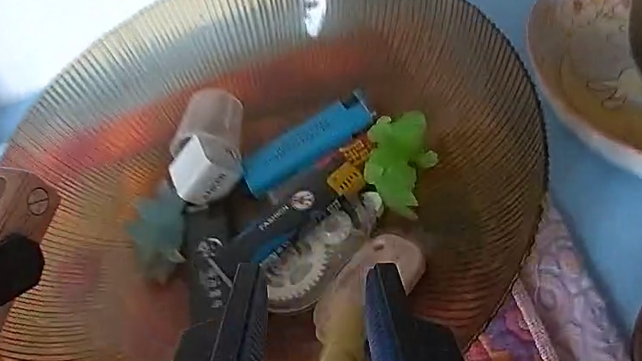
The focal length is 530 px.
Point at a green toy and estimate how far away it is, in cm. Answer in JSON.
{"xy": [401, 139], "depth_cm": 24.6}
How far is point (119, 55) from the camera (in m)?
0.303
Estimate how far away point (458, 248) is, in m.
0.223
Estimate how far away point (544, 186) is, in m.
0.164
